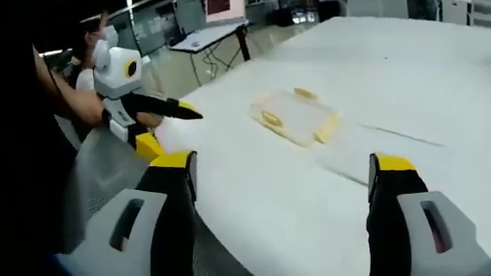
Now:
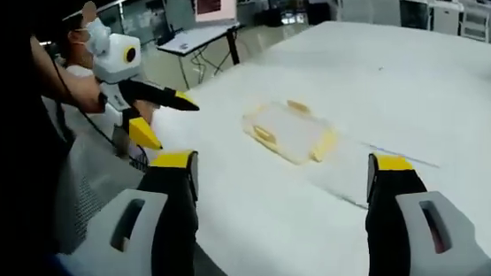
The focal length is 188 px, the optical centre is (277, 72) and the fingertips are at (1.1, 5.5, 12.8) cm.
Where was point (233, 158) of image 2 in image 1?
[240, 143]
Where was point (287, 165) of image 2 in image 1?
[292, 148]
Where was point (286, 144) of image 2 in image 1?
[292, 128]
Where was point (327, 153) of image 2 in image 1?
[331, 136]
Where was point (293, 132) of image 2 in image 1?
[299, 117]
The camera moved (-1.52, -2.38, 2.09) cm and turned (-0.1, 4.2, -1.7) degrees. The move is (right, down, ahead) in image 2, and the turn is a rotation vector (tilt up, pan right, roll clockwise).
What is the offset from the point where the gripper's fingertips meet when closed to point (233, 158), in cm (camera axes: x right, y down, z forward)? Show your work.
Same point in image 1: (240, 143)
Lens distortion: too large to triangulate
Depth by eye ~ 30.4 cm
Right of the camera ~ -7.9 cm
Down from the camera ~ 15.3 cm
From the fingertips = (right, down, depth) - fingertips = (-7.9, 15.3, 30.4) - (1.1, 5.5, 12.8) = (-9.0, 9.8, 17.6) cm
Between the fingers? no
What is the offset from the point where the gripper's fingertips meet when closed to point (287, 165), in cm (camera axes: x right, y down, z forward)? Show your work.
Same point in image 1: (292, 148)
Lens distortion: too large to triangulate
Depth by eye ~ 27.5 cm
Right of the camera ~ 1.6 cm
Down from the camera ~ 14.9 cm
From the fingertips = (right, down, depth) - fingertips = (1.6, 14.9, 27.5) - (1.1, 5.5, 12.8) = (0.5, 9.4, 14.7) cm
Between the fingers? no
